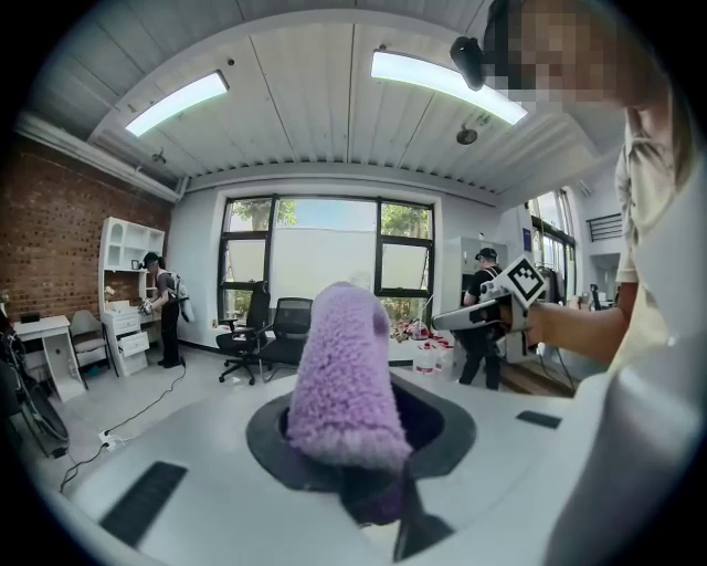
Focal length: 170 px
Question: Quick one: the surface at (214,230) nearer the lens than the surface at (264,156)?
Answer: nope

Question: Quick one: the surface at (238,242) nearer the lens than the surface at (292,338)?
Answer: nope

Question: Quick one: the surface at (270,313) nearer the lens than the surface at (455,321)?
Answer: nope

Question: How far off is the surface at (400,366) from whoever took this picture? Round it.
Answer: about 7 feet

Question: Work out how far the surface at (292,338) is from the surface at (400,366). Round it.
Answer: about 5 feet

